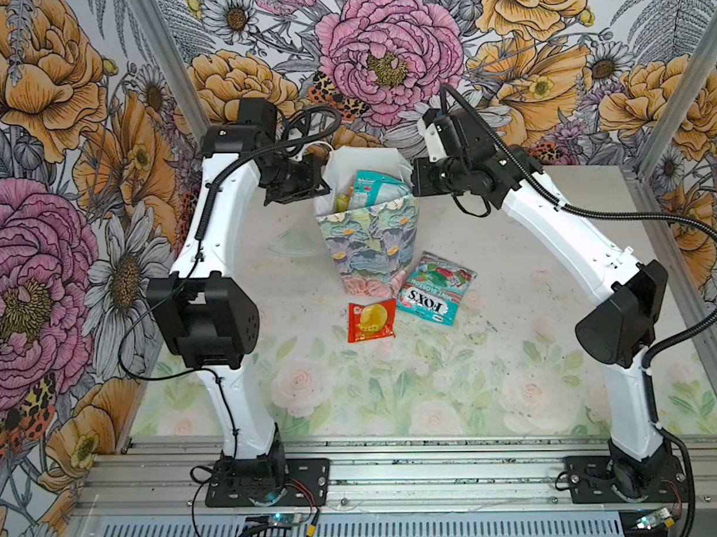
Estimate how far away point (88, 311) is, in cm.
76.8
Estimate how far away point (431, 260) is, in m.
1.014
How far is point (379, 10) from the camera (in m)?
0.938
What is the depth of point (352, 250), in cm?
86.7
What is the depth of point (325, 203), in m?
0.848
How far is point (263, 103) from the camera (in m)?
0.693
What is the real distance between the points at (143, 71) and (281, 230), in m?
0.454
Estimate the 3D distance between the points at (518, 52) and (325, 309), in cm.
72.4
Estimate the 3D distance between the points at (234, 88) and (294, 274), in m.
0.475
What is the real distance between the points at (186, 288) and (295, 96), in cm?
69.9
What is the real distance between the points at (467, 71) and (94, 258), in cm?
84.7
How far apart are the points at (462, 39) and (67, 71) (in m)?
0.739
